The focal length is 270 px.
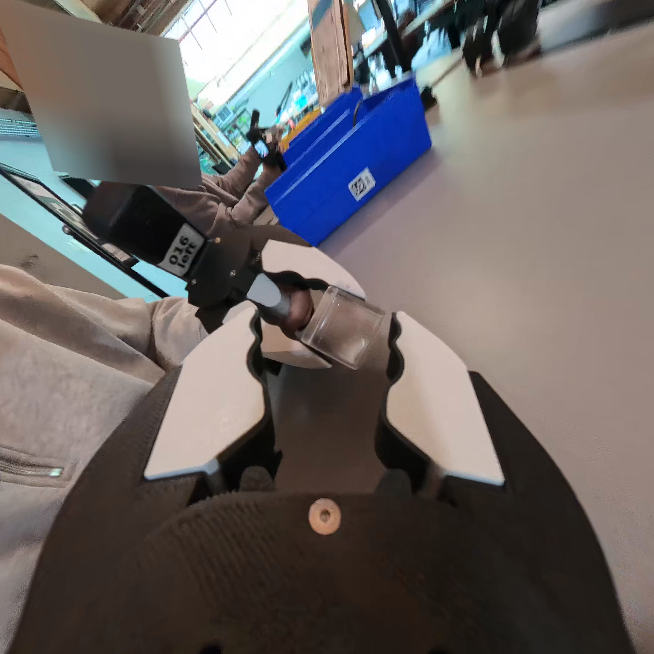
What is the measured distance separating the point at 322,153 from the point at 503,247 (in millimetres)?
496

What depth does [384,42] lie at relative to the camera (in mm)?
3224

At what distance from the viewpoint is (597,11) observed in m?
0.394

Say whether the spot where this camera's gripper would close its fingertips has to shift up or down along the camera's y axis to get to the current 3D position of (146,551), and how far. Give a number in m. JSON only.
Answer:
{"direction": "down", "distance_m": 0.044}

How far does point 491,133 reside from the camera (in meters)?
0.365

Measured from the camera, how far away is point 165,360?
0.387 m

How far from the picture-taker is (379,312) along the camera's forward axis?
0.161m

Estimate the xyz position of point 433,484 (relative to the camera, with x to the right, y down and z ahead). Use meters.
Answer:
(0.025, 0.037, 0.065)

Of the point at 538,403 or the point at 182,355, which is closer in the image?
the point at 538,403

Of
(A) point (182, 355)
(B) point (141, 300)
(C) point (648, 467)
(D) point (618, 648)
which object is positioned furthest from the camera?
(B) point (141, 300)

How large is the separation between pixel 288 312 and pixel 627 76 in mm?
405

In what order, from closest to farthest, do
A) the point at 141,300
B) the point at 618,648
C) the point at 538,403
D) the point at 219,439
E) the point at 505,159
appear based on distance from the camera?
1. the point at 618,648
2. the point at 219,439
3. the point at 538,403
4. the point at 505,159
5. the point at 141,300

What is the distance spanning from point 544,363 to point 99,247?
36.32 inches

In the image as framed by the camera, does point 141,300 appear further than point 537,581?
Yes

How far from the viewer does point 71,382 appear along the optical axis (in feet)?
0.792

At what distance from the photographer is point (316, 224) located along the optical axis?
1.534 ft

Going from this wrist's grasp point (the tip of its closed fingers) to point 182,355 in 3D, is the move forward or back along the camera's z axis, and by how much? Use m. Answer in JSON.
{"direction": "forward", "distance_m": 0.235}

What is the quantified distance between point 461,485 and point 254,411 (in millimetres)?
53

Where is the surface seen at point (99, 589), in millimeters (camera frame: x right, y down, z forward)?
(-35, 40, 42)

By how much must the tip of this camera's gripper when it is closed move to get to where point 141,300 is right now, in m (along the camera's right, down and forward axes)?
(-0.282, -0.034, 0.271)

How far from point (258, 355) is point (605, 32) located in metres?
0.590

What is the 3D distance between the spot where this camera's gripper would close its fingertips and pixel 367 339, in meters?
0.029

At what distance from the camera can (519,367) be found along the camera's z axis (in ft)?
0.549

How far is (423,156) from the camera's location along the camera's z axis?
45.6cm

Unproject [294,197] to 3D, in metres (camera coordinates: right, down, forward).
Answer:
(-0.050, -0.202, 0.429)

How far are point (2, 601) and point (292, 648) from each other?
0.733ft
